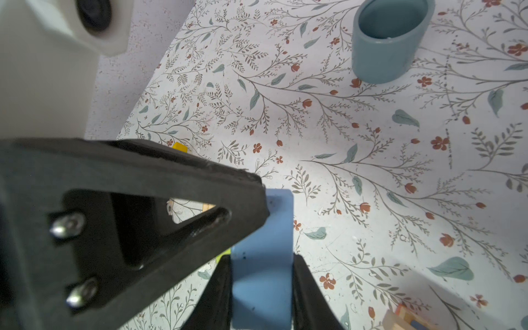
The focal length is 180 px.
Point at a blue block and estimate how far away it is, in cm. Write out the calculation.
Location: (263, 253)
Edges: (231, 259), (292, 259)
Size in the image = 292 - 231 = 61 px
True size: about 2.7 cm
Distance = focal length * true size / size in the image = 180 * 2.7 / 61 = 8.0 cm
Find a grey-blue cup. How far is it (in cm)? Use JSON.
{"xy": [391, 23], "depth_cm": 23.9}
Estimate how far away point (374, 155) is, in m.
0.238
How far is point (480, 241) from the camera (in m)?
0.181
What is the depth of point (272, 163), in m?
0.291
